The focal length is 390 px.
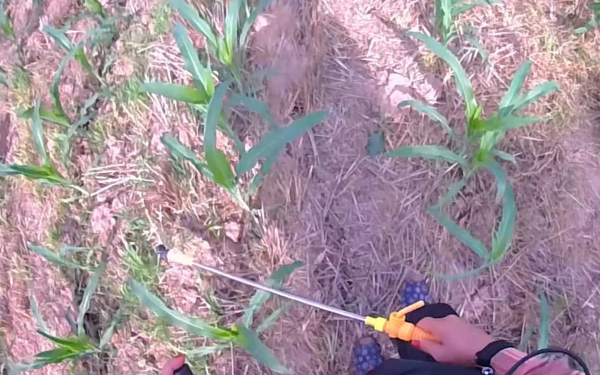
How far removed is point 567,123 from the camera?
113.5cm

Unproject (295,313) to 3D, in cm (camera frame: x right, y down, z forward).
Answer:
(-2.1, 38.9, 117.0)

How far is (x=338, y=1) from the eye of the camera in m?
1.47

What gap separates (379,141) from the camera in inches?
50.29

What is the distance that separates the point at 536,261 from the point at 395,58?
87.0 cm

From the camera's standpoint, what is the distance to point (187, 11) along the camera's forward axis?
49.20 inches

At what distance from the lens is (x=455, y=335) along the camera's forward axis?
1.576 feet

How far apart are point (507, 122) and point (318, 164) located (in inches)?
22.86

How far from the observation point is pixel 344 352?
1108 mm

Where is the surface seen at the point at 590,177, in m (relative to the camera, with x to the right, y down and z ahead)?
(0.990, -0.072, 1.078)

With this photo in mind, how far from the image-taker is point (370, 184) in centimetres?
124.6

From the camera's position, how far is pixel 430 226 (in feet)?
3.85

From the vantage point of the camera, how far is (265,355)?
2.670 feet

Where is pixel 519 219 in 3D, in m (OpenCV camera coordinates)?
(0.690, 0.088, 1.090)
